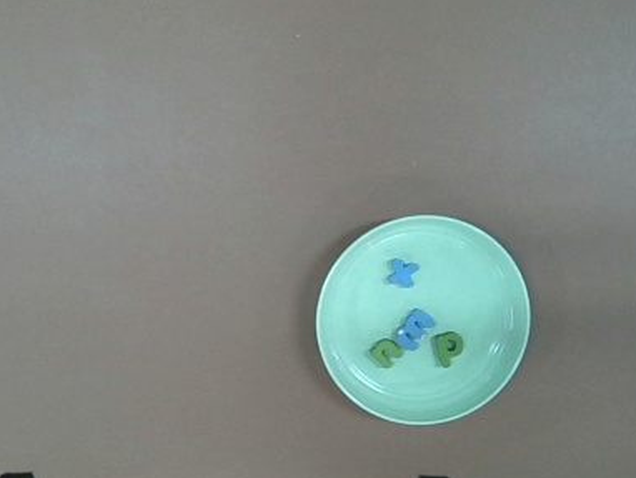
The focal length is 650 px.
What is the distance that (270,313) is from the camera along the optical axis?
2.060 feet

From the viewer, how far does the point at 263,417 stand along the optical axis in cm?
63.6

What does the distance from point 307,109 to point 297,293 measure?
0.18 metres

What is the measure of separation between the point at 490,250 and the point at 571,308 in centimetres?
10.8

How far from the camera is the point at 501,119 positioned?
24.63 inches

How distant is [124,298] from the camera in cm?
61.8

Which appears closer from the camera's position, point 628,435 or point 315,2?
point 315,2

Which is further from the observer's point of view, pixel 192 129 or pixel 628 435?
pixel 628 435

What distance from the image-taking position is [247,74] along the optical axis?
0.61 metres

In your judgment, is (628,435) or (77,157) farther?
(628,435)

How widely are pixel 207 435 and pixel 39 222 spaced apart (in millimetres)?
268

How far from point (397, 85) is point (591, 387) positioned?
1.156 feet

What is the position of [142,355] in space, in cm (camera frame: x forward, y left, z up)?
(62.3, 17.4, -11.6)

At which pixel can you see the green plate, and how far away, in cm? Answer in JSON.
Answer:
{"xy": [478, 280], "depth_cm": 63.1}

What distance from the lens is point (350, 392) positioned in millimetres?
616

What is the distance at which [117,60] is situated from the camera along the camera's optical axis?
1.965ft

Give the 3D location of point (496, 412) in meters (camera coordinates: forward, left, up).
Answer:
(0.649, -0.177, -0.173)

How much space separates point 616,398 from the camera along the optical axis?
0.66 metres
